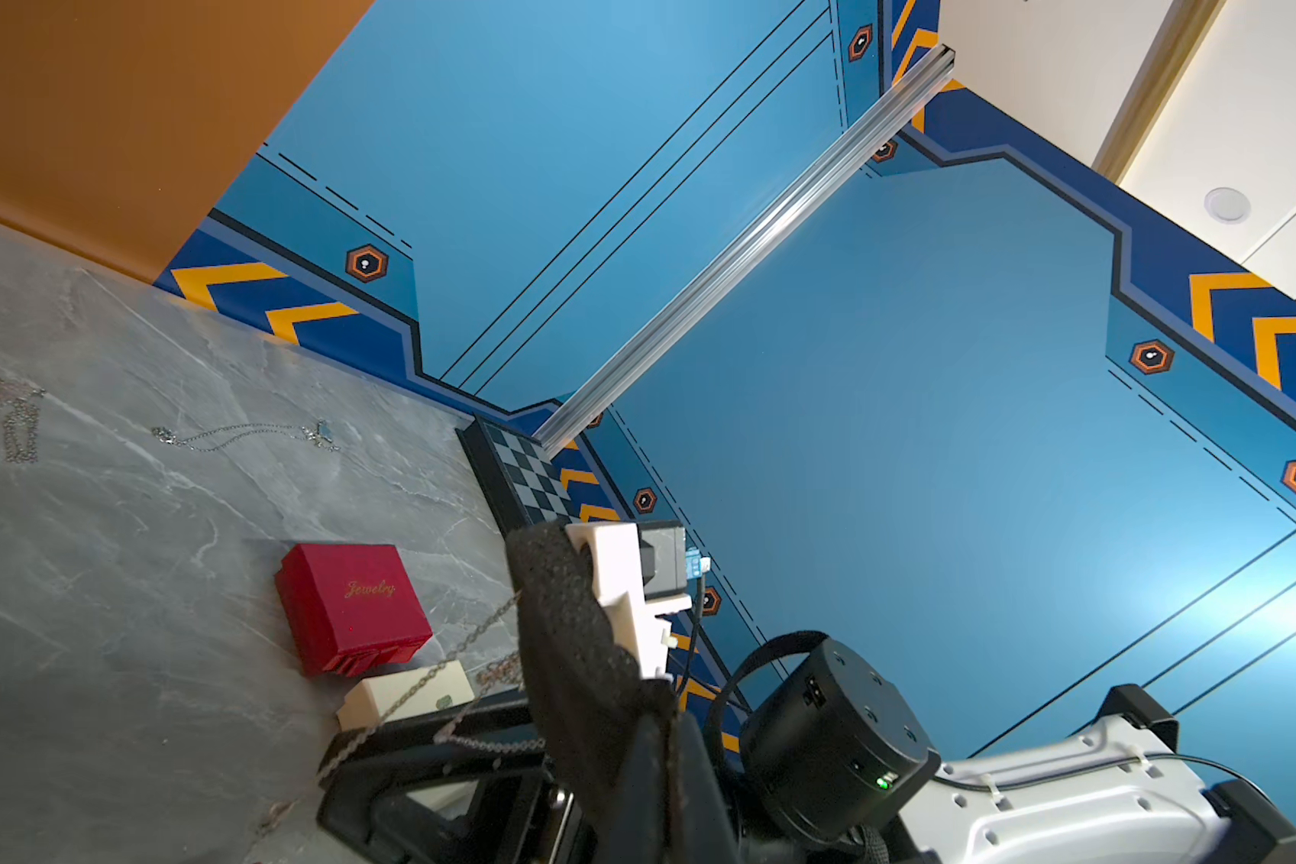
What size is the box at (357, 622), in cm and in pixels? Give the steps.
Actual size ≈ 9.1 cm
Edges: (333, 545), (372, 666)
Size in pixels = √((372 − 333)² + (666 − 545)²) = 127 px
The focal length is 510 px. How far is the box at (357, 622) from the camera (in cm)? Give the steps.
Depth = focal length × actual size ÷ size in pixels = 510 × 9.1 ÷ 127 = 36.5 cm
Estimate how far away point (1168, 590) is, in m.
0.592
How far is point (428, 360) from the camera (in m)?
0.730
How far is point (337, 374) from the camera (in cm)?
59.9
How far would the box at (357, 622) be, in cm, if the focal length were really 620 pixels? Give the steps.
Depth = focal length × actual size ÷ size in pixels = 620 × 9.1 ÷ 127 = 44.4 cm
